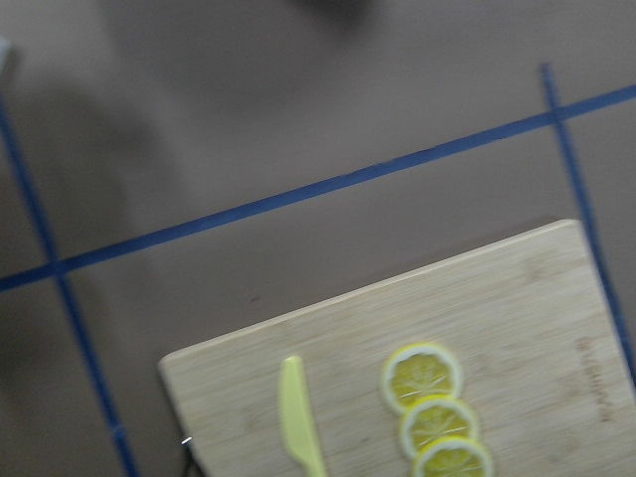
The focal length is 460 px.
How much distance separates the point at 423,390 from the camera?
348 millimetres

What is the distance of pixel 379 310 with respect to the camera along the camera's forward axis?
0.349 m

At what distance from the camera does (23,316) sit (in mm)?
358

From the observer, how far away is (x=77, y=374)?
360 millimetres

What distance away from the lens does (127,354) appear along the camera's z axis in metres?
0.360

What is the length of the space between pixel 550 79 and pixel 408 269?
7.22 inches

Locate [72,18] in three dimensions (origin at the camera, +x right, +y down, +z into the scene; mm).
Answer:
(-188, -170, 350)

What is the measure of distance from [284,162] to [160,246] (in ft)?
0.381

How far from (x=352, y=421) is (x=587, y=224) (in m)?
0.239

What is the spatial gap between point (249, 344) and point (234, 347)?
12mm

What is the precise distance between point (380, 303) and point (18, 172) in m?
0.295

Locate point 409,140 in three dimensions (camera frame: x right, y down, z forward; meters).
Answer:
(0.071, -0.078, 0.357)

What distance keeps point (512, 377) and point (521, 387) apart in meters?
0.011

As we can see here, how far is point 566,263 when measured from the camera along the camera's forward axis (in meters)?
0.351

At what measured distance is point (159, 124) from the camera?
1.163 feet

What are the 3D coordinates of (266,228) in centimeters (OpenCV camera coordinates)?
(-4.0, -1.0, 35.9)

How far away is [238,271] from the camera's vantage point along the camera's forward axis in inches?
14.14

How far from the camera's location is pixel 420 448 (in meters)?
0.349
